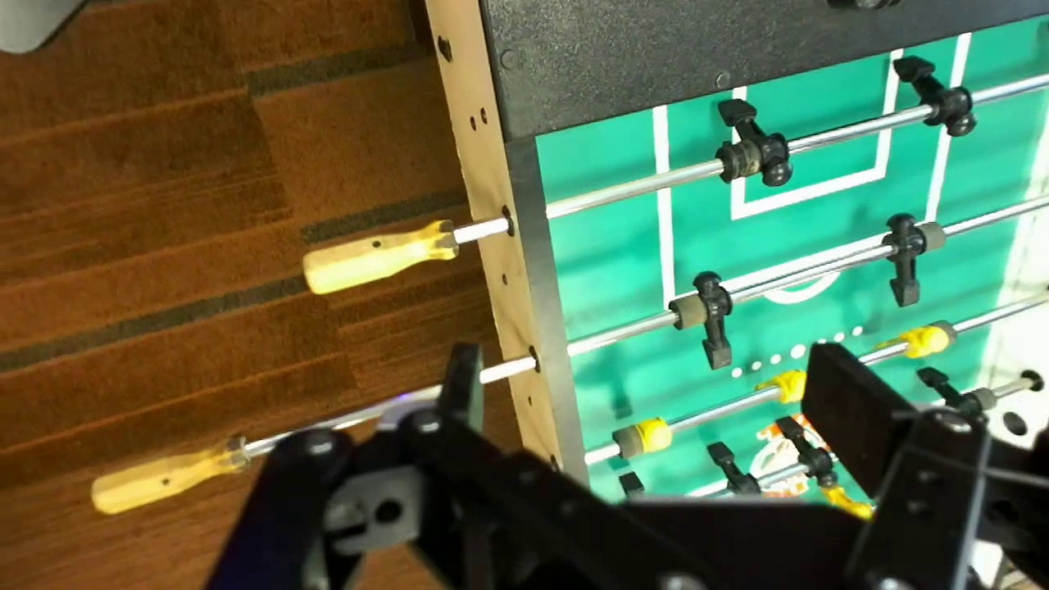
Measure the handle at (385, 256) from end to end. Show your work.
Real span ≈ 13.2 cm
Edges: (306, 276), (454, 239)
Apparent span = √((454 − 306)² + (276 − 239)²) = 153 px
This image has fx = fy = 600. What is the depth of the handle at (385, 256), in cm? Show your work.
Depth = focal length × real span / apparent span = 600 × 13.2 / 153 = 51.8 cm
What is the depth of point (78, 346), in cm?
160.3
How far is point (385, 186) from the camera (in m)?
1.564
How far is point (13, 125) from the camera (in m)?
1.315
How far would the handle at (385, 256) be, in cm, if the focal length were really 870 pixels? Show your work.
Depth = focal length × real span / apparent span = 870 × 13.2 / 153 = 75.1 cm
